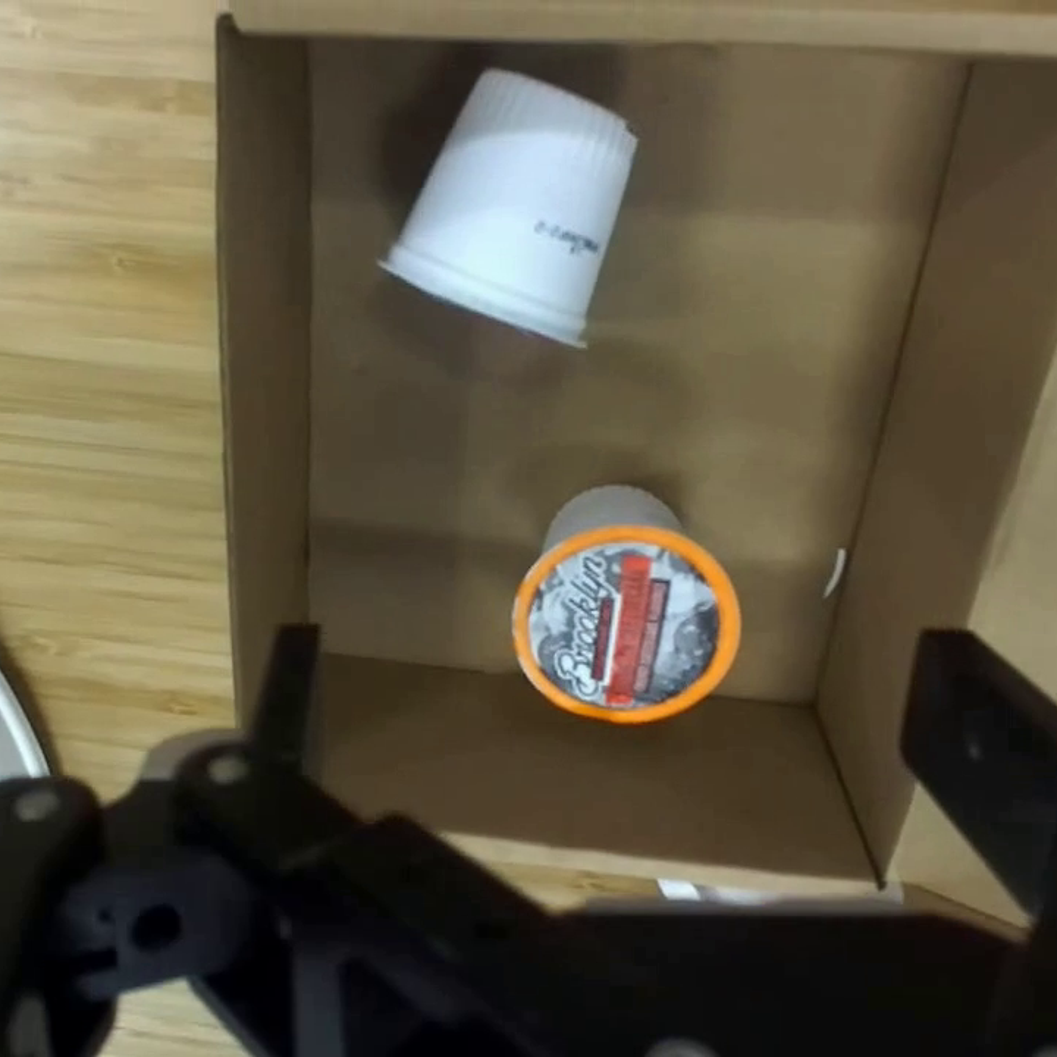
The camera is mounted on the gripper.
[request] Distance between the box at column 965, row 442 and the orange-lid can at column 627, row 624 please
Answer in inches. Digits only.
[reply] 3.1
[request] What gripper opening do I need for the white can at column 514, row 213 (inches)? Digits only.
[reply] 1.5
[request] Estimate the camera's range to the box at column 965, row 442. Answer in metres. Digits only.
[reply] 0.213
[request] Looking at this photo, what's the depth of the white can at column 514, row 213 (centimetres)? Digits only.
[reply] 20.8
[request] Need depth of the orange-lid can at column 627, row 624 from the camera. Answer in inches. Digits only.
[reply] 9.5
